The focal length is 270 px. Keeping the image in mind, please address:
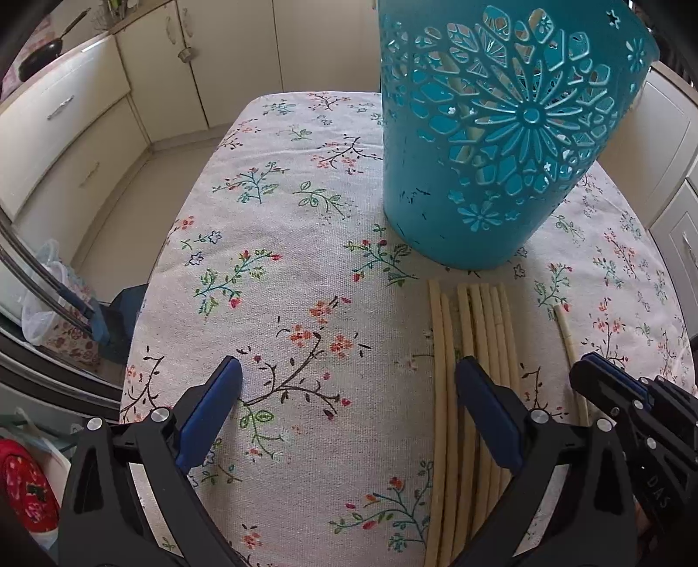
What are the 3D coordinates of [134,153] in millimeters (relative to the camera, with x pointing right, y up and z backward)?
(-1011, 616, -856)

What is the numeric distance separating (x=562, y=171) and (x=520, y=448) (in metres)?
0.099

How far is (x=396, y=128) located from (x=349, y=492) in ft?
0.518

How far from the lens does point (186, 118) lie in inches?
34.27

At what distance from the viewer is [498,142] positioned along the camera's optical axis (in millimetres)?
73

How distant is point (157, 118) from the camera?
829 millimetres

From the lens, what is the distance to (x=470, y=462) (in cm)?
9.1

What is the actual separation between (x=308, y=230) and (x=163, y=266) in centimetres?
9.8

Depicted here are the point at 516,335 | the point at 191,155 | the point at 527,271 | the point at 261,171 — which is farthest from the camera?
the point at 191,155

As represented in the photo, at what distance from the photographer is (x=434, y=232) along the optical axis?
129 mm

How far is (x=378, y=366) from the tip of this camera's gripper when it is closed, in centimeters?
1.9

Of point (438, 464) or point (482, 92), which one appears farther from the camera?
point (438, 464)

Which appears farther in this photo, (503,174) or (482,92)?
(503,174)

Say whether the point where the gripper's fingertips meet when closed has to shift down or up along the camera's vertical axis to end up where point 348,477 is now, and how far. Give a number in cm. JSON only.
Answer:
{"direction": "down", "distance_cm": 4.7}

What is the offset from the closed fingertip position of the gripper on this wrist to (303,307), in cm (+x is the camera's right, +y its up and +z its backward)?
(-2.2, 2.3, -0.1)

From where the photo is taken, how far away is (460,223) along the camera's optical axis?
0.381 ft

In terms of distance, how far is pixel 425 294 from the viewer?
0.453 ft

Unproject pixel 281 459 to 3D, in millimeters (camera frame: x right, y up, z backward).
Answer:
(-28, -75, -94)

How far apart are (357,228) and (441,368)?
0.306ft

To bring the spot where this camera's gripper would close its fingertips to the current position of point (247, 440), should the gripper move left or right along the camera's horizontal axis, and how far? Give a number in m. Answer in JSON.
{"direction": "left", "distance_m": 0.044}

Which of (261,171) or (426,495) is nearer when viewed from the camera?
(426,495)

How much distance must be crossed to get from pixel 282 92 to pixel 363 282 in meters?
1.044

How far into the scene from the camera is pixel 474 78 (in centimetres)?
5.8

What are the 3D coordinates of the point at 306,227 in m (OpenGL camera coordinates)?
(-0.024, 0.034, -0.158)

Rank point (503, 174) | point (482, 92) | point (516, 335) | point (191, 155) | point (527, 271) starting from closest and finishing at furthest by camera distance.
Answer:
point (482, 92)
point (503, 174)
point (516, 335)
point (527, 271)
point (191, 155)

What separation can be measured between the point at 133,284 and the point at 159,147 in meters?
0.820

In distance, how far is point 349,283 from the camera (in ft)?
0.457
